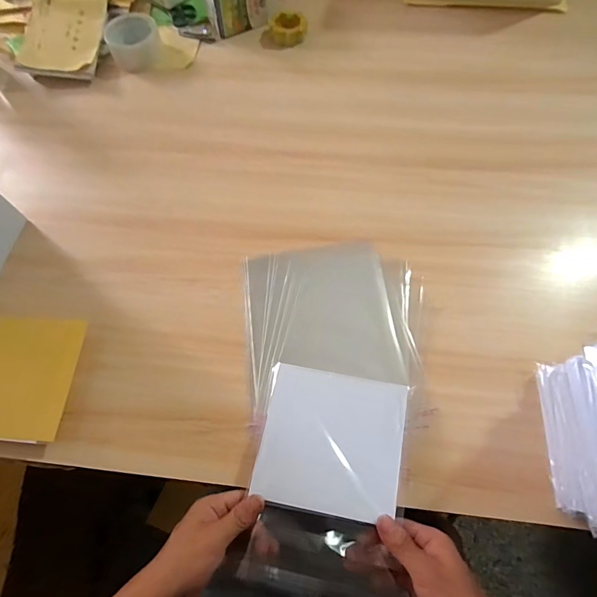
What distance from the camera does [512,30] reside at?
80.2 centimetres

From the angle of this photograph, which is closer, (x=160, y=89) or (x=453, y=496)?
(x=453, y=496)

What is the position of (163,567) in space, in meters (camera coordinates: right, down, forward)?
(-0.125, 0.250, 0.368)

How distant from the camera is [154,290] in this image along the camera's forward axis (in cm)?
58.7

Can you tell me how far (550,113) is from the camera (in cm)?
71.7

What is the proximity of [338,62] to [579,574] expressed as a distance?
54.83 inches

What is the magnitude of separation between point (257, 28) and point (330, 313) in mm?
597

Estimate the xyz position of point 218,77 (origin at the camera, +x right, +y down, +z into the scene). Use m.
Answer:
(-0.140, -0.383, 0.767)

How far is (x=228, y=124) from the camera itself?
72.9cm

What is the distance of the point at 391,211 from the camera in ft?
2.16

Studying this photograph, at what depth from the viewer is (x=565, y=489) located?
410mm

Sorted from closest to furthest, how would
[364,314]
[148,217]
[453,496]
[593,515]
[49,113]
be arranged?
[593,515]
[453,496]
[364,314]
[148,217]
[49,113]

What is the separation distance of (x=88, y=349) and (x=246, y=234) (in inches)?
10.91

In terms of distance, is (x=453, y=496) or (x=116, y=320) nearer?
(x=453, y=496)

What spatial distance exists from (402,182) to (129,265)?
43.5cm

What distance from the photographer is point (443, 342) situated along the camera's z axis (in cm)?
51.2

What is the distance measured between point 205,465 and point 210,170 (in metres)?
0.46

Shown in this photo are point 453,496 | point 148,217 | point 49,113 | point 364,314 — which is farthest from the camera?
point 49,113

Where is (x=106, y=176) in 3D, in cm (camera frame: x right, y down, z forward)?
(-30.4, -19.0, 68.3)

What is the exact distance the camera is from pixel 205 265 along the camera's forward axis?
623mm

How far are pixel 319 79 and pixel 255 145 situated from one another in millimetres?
180

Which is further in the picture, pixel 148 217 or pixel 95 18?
pixel 95 18

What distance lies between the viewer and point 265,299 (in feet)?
1.82
